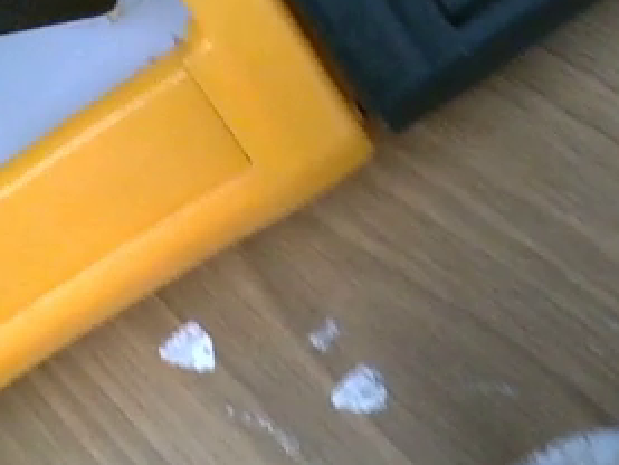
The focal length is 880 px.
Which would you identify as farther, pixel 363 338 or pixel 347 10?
pixel 363 338

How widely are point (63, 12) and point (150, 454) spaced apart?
78 millimetres

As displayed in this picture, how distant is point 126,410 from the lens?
6.36 inches

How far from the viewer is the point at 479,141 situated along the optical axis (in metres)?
0.149

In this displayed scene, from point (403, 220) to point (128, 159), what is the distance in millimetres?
50

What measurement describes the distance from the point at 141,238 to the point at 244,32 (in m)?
0.033

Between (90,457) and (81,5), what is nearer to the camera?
(81,5)

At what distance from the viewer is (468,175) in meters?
0.148

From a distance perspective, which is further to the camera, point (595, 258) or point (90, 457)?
point (90, 457)

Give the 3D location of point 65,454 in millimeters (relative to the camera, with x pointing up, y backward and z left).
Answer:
(-43, -164, 47)

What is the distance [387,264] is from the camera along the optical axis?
0.149 m

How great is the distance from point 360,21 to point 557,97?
0.151 ft

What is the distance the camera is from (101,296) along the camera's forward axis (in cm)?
12.9

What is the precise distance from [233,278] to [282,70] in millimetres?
53

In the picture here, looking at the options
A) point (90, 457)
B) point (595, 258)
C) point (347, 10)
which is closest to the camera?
point (347, 10)

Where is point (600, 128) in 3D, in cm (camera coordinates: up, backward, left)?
(1.6, -14.2, -4.6)

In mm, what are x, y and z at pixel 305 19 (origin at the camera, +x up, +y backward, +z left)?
(28, -118, 1)

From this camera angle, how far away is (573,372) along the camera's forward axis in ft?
0.437

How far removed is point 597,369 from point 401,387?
31 mm

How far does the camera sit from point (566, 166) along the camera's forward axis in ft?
0.466

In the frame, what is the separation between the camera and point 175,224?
12.5cm

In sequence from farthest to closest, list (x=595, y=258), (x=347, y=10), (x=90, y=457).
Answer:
(x=90, y=457) → (x=595, y=258) → (x=347, y=10)

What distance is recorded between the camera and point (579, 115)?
143 mm
